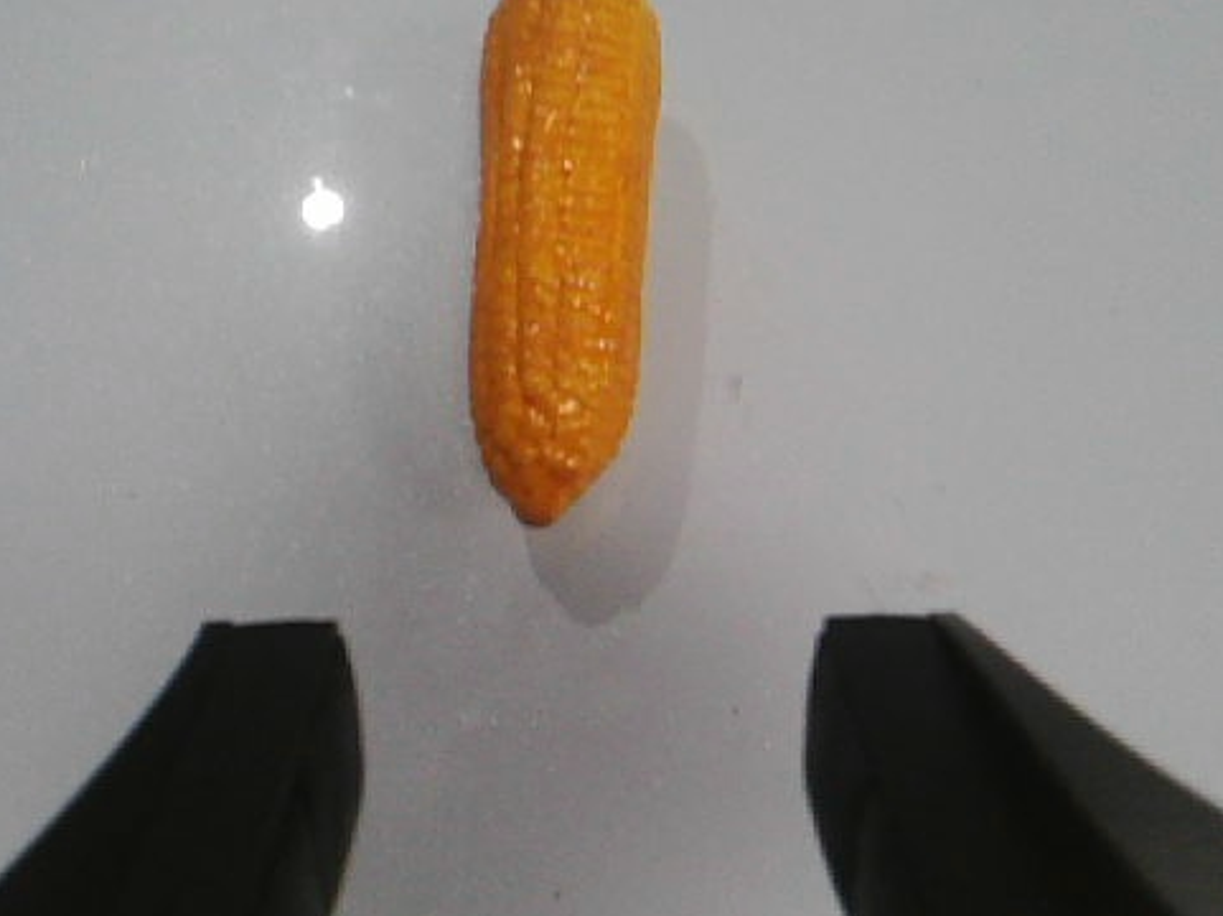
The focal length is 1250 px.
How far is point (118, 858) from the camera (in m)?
0.080
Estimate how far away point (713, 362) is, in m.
0.303
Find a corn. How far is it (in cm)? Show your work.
Position in the image: (573, 36)
Endpoints: (479, 241), (645, 248)
Span in the image = sqrt((645 - 479)^2 + (248 - 241)^2) = 166 px
Actual span: about 3.7 cm
Distance from the camera = focal length * actual span / span in the image = 1250 * 3.7 / 166 = 27.9 cm
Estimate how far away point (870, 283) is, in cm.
30.8
